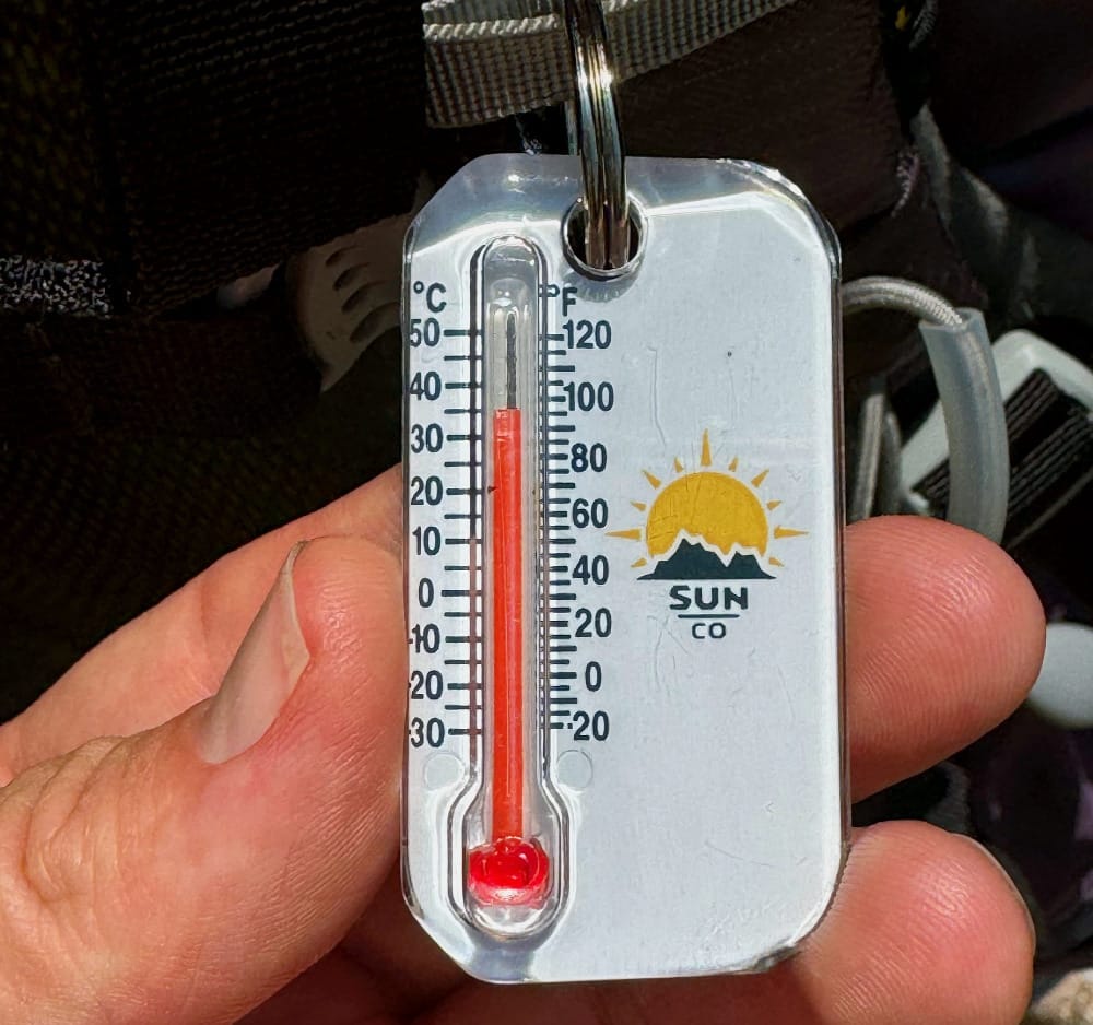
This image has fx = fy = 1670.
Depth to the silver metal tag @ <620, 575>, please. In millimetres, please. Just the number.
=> 109
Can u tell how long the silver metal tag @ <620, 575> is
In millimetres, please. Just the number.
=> 53
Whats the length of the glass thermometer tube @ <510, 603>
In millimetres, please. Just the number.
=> 45
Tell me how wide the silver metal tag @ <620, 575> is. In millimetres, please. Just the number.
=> 28
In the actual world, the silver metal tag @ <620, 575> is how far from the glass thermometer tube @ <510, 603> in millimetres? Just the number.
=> 7
